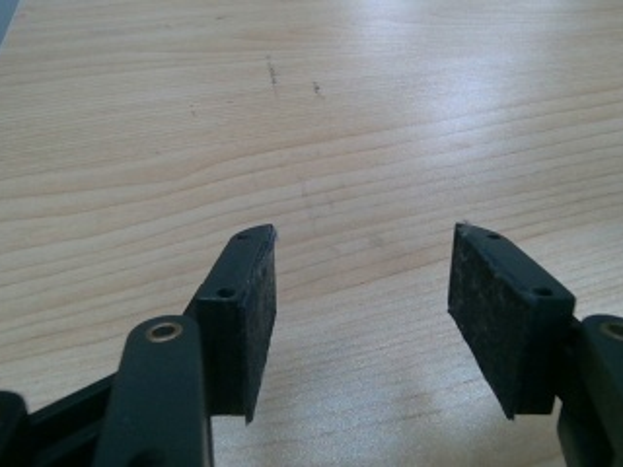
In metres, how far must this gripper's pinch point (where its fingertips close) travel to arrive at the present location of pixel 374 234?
0.051

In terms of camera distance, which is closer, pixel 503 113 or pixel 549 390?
pixel 549 390

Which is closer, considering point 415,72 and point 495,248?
point 495,248

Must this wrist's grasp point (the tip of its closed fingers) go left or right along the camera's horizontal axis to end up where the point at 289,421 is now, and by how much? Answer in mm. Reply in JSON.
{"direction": "left", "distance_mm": 19}

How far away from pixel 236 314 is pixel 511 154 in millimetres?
162

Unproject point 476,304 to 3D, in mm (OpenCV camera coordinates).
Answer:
(35, 15, 88)

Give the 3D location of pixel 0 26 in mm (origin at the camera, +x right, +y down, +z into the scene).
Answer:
(-885, -591, 1213)

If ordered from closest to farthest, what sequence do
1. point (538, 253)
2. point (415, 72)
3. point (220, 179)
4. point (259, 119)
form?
1. point (538, 253)
2. point (220, 179)
3. point (259, 119)
4. point (415, 72)

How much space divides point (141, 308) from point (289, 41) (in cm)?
18.1

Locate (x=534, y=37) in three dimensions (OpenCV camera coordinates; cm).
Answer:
(13.5, -11.8, 25.1)

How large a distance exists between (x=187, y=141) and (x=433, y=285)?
0.418 feet

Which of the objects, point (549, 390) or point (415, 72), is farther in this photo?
point (415, 72)

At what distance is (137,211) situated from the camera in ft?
0.562

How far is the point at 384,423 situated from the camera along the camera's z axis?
119 millimetres

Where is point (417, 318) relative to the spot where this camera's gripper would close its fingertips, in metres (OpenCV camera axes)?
(0.023, 0.026, 0.028)

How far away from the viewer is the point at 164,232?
0.538 ft

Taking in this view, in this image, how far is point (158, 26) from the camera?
0.869 feet

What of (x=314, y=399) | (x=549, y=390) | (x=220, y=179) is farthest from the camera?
(x=220, y=179)

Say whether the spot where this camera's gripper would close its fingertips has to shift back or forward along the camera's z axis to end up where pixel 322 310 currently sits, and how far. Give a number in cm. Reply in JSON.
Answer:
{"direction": "forward", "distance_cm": 3.1}

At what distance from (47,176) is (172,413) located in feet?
0.561

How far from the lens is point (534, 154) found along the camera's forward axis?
0.187 metres

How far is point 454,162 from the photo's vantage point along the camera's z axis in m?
0.185

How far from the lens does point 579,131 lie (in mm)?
196

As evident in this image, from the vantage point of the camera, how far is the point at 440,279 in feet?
0.485

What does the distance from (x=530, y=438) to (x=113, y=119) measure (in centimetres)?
21.5

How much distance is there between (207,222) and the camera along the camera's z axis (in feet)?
0.547

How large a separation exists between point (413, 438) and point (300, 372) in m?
0.037
